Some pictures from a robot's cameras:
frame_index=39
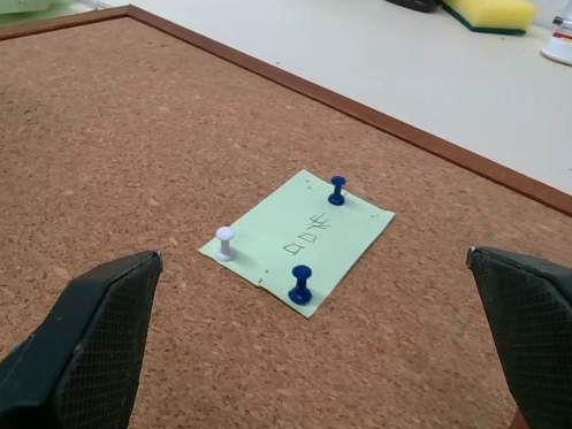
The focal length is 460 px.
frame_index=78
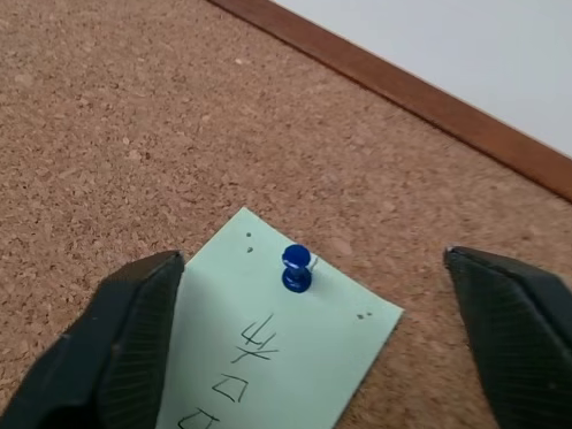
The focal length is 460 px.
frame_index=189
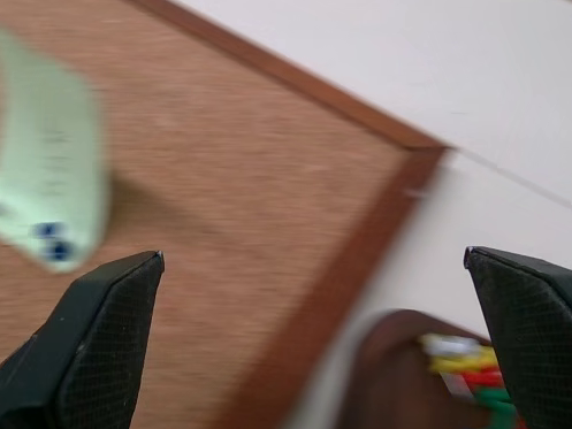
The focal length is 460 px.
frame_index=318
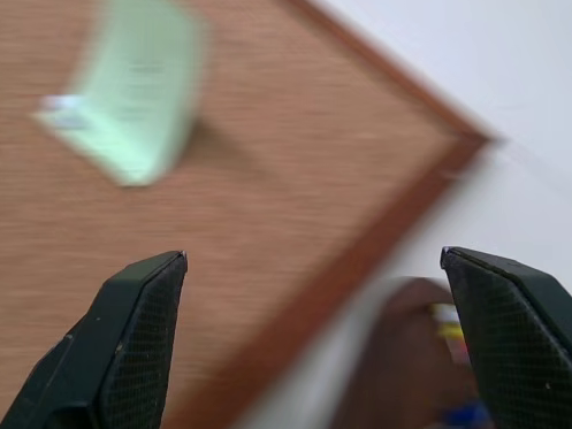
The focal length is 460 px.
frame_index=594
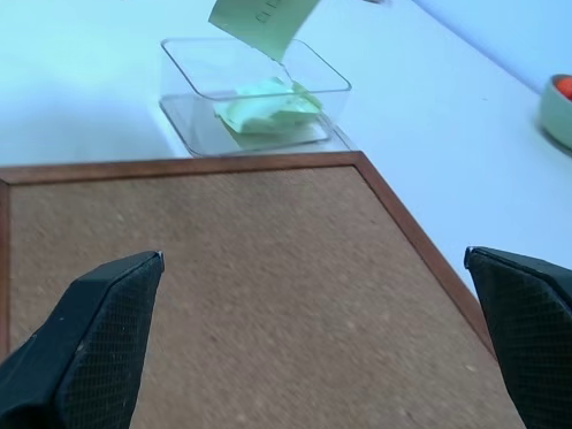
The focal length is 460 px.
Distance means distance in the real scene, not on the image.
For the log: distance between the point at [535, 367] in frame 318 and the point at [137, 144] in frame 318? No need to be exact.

156 mm

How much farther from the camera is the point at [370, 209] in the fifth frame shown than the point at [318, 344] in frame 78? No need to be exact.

247 mm

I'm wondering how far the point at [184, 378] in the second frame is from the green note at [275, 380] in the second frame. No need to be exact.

20 mm

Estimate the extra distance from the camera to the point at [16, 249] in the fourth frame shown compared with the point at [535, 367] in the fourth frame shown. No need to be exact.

75 mm

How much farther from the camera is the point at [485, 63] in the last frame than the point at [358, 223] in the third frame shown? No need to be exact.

528 mm

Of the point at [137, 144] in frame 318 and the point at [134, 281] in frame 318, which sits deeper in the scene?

the point at [137, 144] in frame 318

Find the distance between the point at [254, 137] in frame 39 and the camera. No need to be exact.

243 mm

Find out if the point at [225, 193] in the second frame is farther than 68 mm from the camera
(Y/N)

Y

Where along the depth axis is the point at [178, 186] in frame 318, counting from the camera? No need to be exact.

175 mm

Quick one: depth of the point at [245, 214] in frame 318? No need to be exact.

175 mm

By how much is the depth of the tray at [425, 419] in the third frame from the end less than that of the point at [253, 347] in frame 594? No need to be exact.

97 mm

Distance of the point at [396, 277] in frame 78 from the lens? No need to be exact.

118 mm

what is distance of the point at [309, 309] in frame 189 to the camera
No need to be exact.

156 mm

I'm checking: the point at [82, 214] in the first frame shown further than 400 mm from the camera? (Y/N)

N

